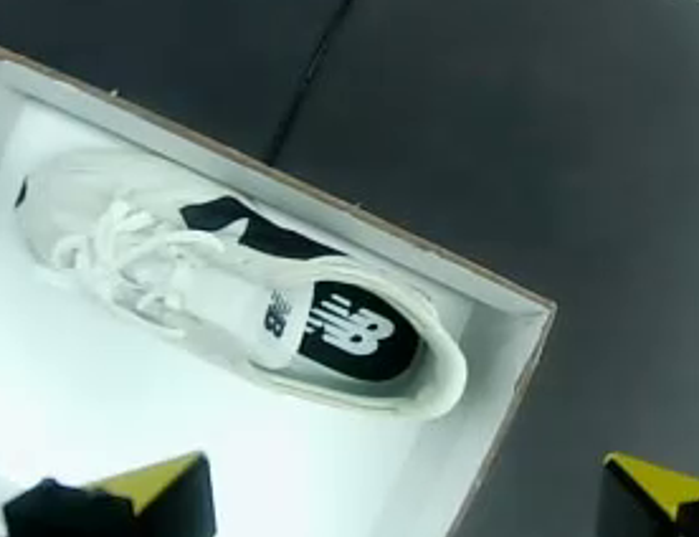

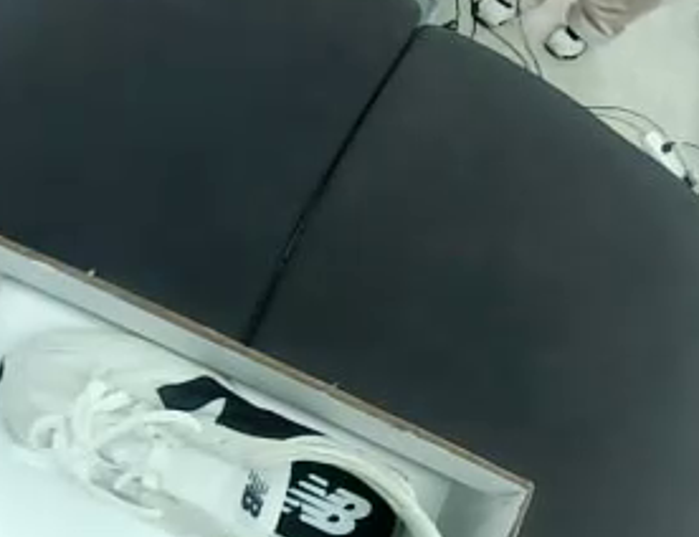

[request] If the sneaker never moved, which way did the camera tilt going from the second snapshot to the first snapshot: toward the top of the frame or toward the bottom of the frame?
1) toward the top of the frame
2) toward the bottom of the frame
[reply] 2
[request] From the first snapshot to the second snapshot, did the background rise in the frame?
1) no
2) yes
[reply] 1
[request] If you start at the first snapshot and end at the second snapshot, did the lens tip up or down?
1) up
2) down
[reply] 1
